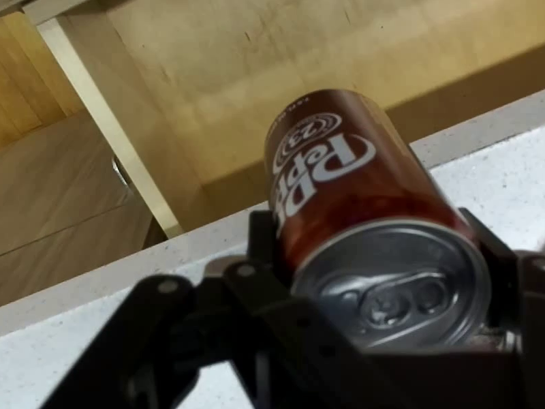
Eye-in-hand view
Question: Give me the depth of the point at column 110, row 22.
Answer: 0.355 meters

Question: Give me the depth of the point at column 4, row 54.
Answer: 1.046 meters

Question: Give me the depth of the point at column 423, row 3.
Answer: 0.357 meters

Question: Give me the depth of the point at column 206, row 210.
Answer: 0.405 meters

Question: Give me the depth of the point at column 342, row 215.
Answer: 0.126 meters

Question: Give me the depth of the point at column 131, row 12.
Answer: 0.355 meters

